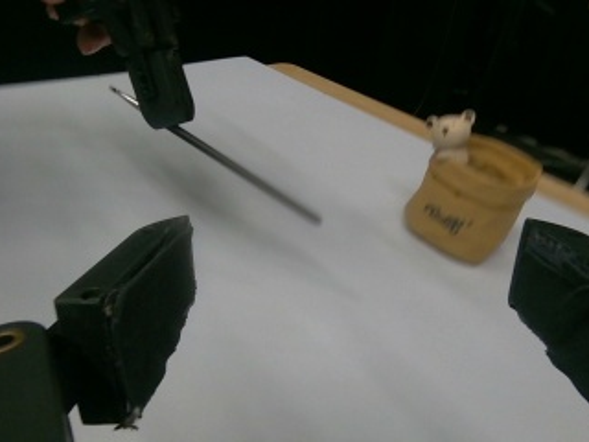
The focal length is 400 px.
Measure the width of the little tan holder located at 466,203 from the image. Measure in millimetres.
71
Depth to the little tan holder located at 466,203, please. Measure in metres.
0.287
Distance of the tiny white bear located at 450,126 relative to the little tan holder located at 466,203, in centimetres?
5.6
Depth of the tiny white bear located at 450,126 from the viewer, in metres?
0.280
